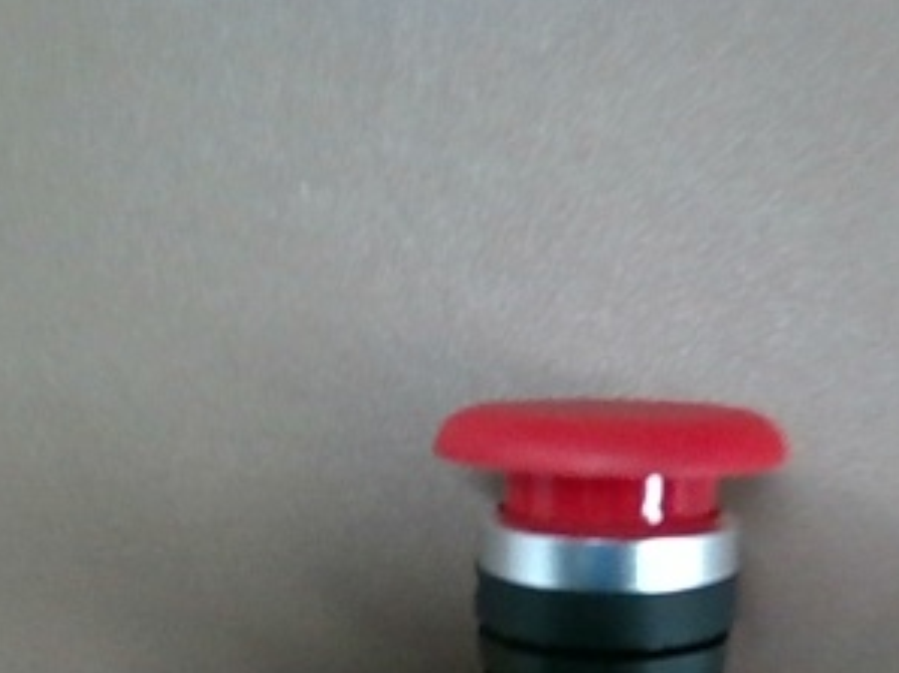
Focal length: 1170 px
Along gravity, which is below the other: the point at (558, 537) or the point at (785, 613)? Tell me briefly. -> It's the point at (785, 613).
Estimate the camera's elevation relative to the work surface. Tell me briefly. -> The camera is at 152 millimeters.
